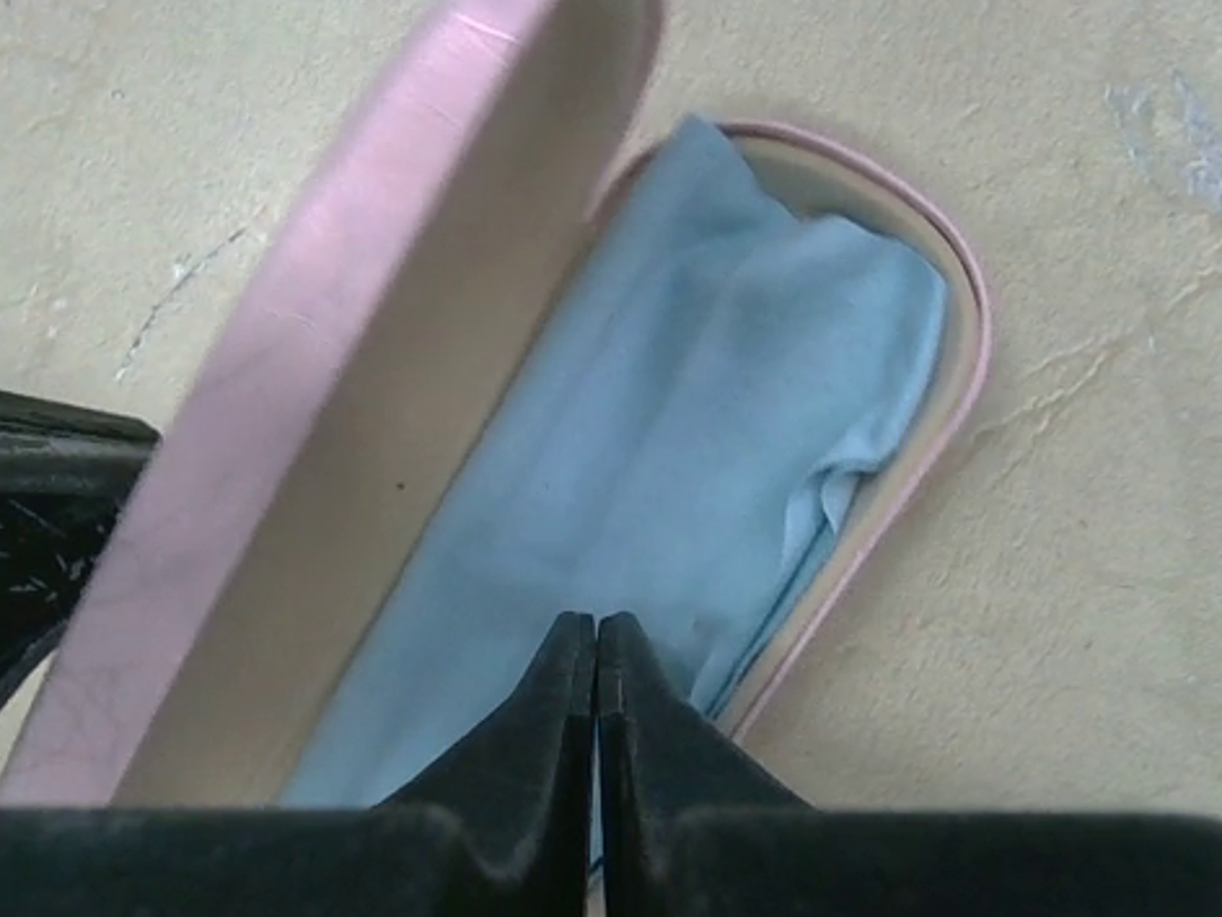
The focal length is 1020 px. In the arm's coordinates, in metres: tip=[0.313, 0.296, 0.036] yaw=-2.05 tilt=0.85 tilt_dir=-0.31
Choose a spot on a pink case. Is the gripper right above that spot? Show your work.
Pink case: pixel (355, 376)
Where the gripper would land: (623, 612)
Error right in the image: about -0.015 m
Error up in the image: about 0.034 m
Image right, in the arm's axes = (cos(yaw), sin(yaw)) = (cos(-2.05), sin(-2.05)) = (-0.461, -0.887)
Image up, in the arm's axes = (-sin(yaw), cos(yaw)) = (0.887, -0.461)
Move = error right * image right + error up * image up = -0.015 * (-0.461, -0.887) + 0.034 * (0.887, -0.461) = (0.037, -0.002) m
Goal = tip + move = (0.313, 0.296) + (0.037, -0.002) = (0.350, 0.294) m
Distance to move = sqrt(0.037^2 + (-0.002)^2) = 0.037 m
Lined up (within 0.02 m)? 0.037 >= 0.02, so no
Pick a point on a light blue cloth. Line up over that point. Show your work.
Light blue cloth: pixel (733, 358)
Where the gripper would land: (623, 612)
Error right in the image: about 0.019 m
Error up in the image: about 0.041 m
Image right, in the arm's axes = (cos(yaw), sin(yaw)) = (cos(-2.05), sin(-2.05)) = (-0.461, -0.887)
Image up, in the arm's axes = (-sin(yaw), cos(yaw)) = (0.887, -0.461)
Move = error right * image right + error up * image up = 0.019 * (-0.461, -0.887) + 0.041 * (0.887, -0.461) = (0.028, -0.036) m
Goal = tip + move = (0.313, 0.296) + (0.028, -0.036) = (0.341, 0.260) m
Distance to move = sqrt(0.028^2 + (-0.036)^2) = 0.046 m
Lined up before moving (within 0.02 m)? 0.046 >= 0.02, so no
